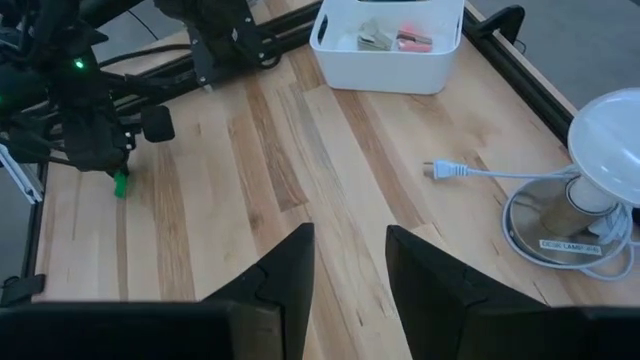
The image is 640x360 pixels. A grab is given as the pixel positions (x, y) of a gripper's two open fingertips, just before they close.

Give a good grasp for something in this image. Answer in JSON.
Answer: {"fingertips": [[423, 168], [479, 179]]}

